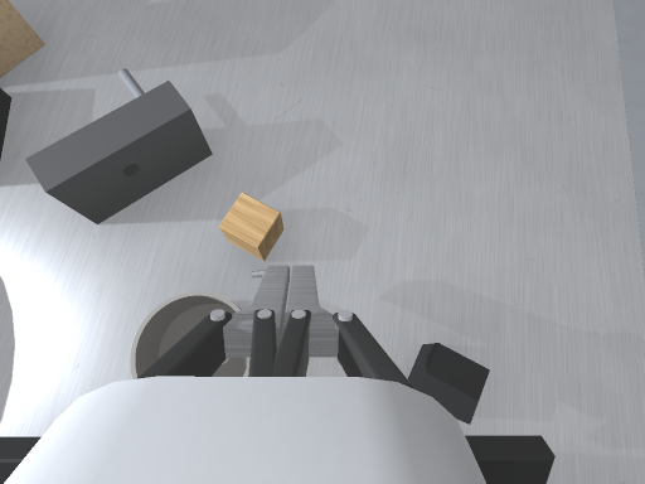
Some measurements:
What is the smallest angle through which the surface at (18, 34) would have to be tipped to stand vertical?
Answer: about 0 deg
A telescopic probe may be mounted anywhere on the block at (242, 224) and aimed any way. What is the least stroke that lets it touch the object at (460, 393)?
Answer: about 9.3 centimeters
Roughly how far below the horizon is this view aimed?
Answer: about 73 deg
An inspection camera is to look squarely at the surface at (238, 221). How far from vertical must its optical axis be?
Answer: about 0 deg
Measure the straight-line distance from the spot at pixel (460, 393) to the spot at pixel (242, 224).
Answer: about 12.4 centimeters
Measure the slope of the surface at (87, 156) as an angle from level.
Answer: about 0 deg
